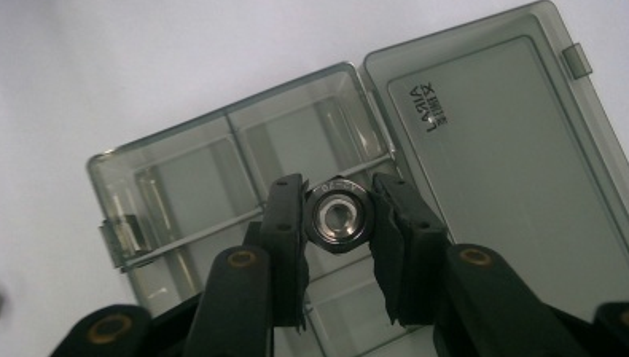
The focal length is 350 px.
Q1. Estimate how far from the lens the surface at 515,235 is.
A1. 20.6 centimeters

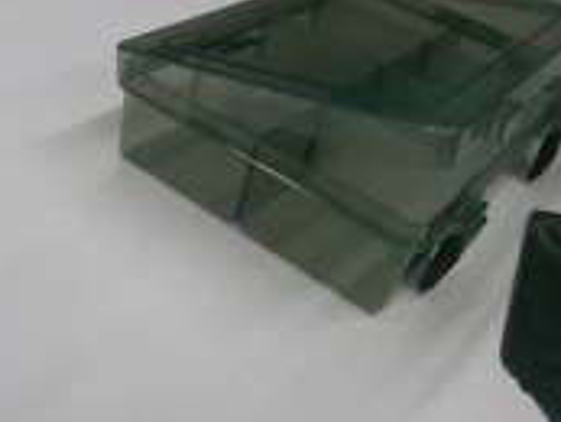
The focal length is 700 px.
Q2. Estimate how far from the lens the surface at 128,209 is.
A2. 26.4 centimeters

